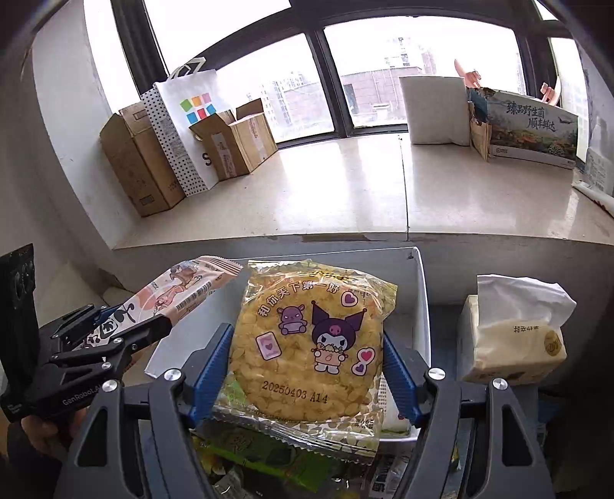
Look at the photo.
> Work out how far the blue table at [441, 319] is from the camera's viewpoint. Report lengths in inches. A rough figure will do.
Close to 12 in.
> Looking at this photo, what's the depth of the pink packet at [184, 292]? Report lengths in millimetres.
I'd say 190 mm.
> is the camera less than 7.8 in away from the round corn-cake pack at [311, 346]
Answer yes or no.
yes
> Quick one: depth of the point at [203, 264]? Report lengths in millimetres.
About 226 mm.
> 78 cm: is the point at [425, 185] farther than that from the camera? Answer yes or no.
no
